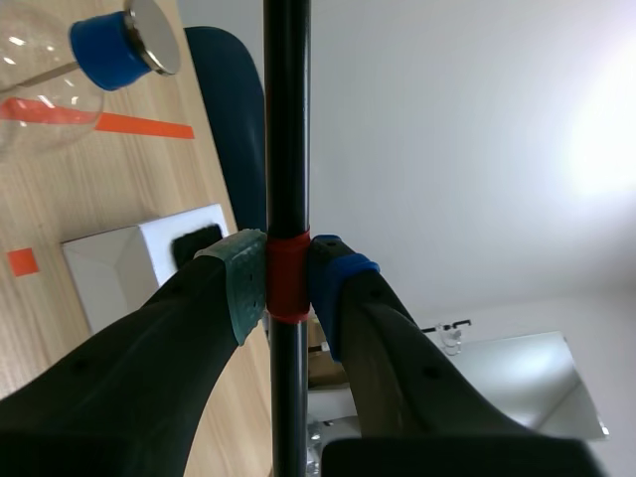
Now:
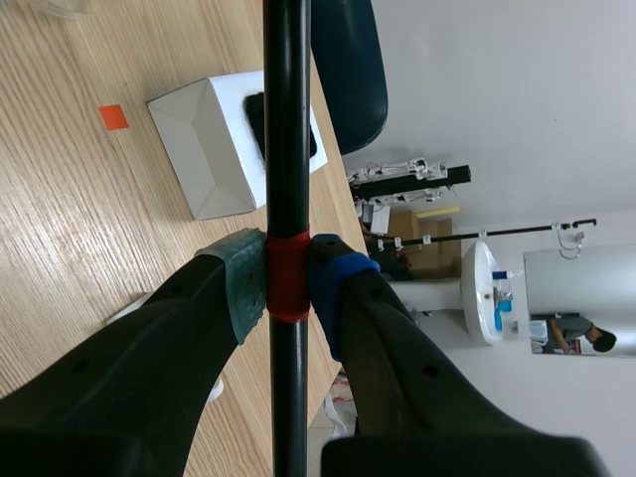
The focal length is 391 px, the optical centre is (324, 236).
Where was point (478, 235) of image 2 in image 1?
hidden
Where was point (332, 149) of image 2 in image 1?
hidden
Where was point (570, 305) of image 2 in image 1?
hidden
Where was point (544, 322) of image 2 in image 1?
hidden
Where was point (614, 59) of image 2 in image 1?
[465, 189]
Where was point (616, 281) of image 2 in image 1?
[493, 374]
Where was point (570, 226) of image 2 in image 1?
[451, 327]
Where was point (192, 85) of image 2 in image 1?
[118, 231]
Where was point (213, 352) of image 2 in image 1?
on the gripper
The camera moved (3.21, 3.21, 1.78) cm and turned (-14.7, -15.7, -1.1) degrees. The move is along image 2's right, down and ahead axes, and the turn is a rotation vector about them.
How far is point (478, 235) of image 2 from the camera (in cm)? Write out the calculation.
Same point in image 1: hidden, so can't triangulate
Estimated depth ≈ 170.3 cm
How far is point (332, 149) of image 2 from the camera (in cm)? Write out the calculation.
Same point in image 1: hidden, so can't triangulate
Estimated depth ≈ 64.4 cm
